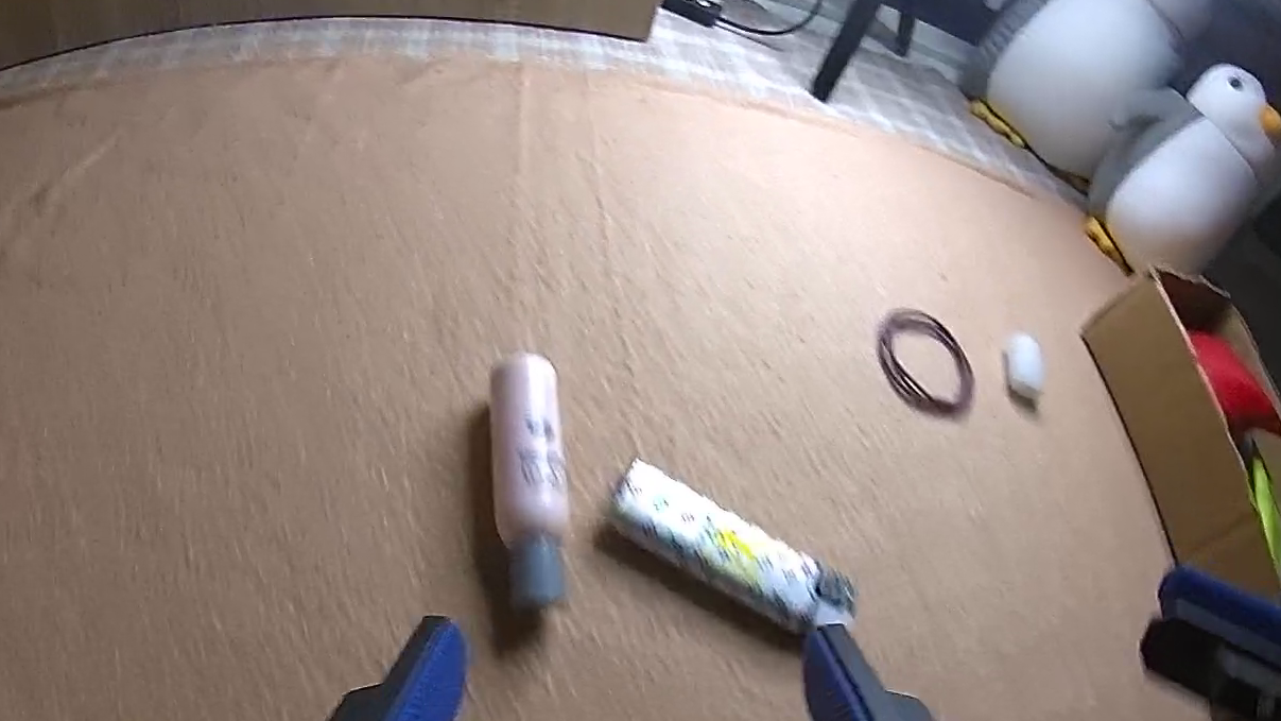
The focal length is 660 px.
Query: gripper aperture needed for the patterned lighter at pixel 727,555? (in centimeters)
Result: 2.3 cm
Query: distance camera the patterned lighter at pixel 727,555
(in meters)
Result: 0.186 m
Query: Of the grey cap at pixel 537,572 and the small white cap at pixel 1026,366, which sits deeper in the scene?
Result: the small white cap
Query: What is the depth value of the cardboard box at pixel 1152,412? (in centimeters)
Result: 27.7 cm
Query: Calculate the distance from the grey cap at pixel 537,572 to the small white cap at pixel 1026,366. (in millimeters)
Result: 248 mm
